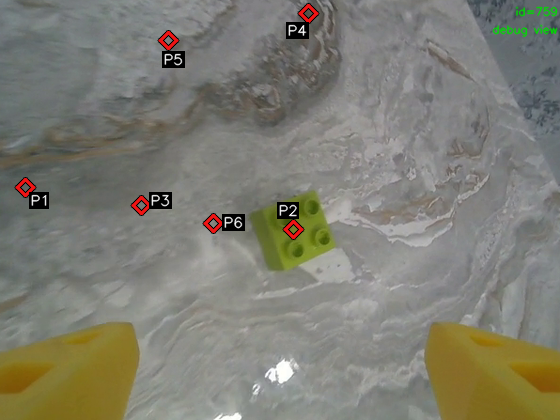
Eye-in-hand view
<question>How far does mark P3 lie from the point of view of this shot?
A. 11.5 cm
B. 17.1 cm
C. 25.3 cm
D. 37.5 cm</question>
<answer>B</answer>
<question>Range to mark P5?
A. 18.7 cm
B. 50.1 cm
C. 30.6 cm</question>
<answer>A</answer>
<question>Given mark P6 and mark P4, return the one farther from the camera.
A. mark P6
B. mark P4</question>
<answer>B</answer>
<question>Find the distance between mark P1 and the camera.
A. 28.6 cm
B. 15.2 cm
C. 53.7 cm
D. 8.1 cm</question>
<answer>B</answer>
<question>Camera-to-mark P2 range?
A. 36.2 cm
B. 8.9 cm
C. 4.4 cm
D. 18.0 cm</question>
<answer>D</answer>
